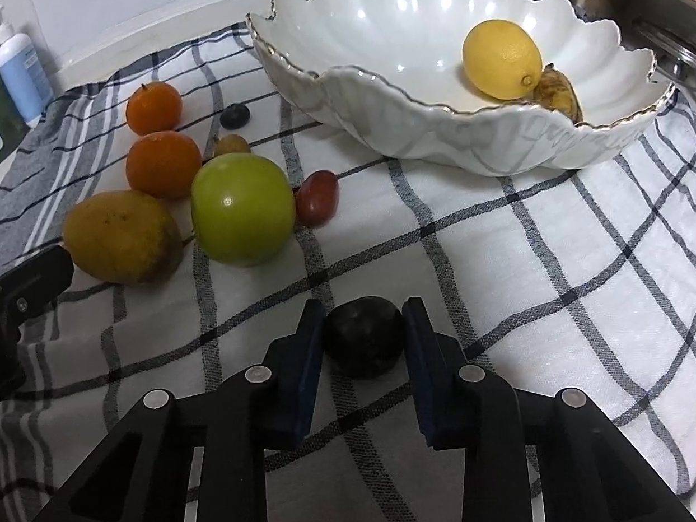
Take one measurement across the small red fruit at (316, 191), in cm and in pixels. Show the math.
Physical size ≈ 2.7 cm
Edge pixels: (315, 172), (318, 227)
Apparent size = √((318 - 315)² + (227 - 172)²) = 55 px
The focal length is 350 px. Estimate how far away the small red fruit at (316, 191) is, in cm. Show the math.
Distance = focal length · physical size / apparent size = 350 · 2.7 / 55 = 17.2 cm
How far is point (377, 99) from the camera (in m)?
0.119
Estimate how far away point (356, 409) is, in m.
0.109
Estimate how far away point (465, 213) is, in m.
0.165
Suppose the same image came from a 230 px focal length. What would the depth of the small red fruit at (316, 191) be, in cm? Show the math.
Distance = focal length · physical size / apparent size = 230 · 2.7 / 55 = 11.3 cm
